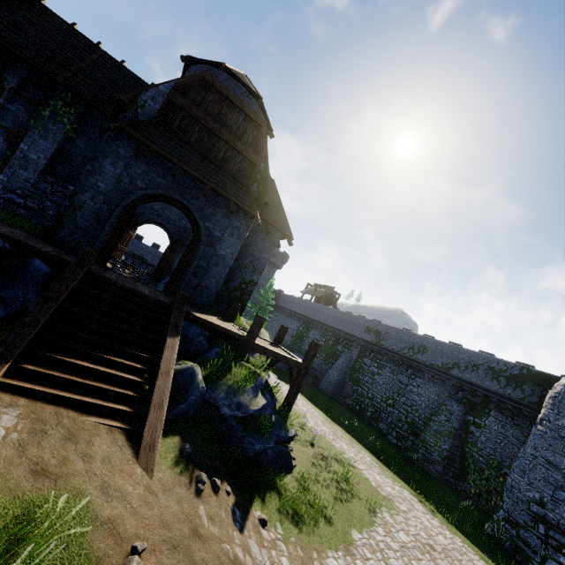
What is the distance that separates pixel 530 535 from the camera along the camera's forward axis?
14344 millimetres

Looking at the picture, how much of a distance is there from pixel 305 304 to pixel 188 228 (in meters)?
28.0

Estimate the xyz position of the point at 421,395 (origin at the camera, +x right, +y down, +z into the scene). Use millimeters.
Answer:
(12805, 10366, 26016)

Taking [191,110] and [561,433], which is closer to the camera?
[191,110]

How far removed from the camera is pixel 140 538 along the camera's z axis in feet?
13.9

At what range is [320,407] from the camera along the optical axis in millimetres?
25312

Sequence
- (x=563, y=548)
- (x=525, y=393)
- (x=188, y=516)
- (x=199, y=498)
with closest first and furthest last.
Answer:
1. (x=188, y=516)
2. (x=199, y=498)
3. (x=563, y=548)
4. (x=525, y=393)

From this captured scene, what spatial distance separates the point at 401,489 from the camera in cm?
1509

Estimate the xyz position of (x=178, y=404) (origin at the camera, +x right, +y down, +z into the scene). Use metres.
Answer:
(-2.63, 3.10, 7.17)

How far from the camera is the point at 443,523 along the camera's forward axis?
13492 mm

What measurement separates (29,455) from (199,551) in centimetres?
325

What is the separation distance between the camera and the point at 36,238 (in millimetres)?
9641

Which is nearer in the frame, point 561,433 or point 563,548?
point 563,548

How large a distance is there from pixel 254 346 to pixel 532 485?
678 inches

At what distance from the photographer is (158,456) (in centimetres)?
578

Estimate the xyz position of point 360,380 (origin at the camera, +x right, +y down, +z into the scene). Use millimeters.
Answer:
(8885, 11093, 32125)

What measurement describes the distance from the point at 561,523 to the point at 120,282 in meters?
22.9

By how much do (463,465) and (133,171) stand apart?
93.2 feet

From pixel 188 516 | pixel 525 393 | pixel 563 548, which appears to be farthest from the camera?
pixel 525 393

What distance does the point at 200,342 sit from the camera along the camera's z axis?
9922 mm

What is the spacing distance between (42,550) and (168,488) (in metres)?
2.51

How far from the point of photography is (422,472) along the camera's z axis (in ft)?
67.1

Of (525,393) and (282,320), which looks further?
(282,320)
